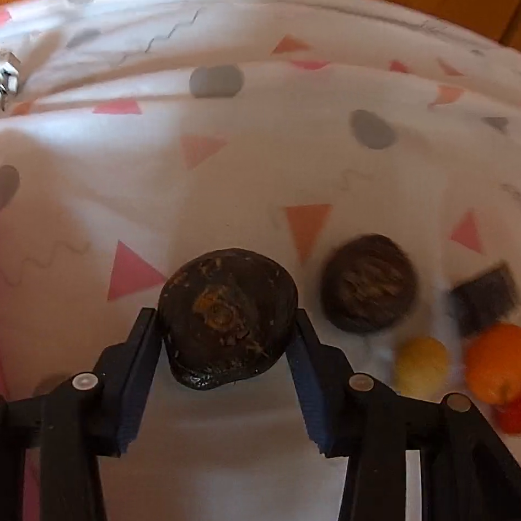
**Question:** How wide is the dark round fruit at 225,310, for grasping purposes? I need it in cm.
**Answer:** Approximately 4.3 cm

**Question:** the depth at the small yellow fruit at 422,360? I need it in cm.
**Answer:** Approximately 11.1 cm

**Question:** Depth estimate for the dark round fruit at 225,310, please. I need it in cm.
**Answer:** Approximately 9.8 cm

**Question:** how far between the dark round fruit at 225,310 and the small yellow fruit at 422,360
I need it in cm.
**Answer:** Approximately 8.5 cm

